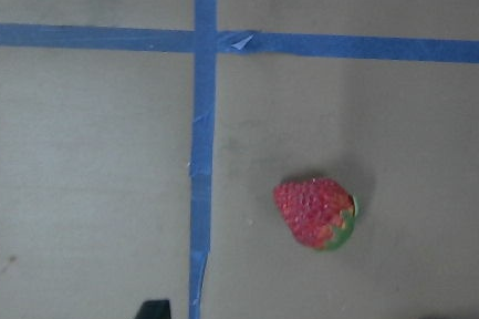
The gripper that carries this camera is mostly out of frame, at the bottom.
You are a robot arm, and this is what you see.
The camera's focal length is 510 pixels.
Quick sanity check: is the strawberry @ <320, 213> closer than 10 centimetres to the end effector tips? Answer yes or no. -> yes
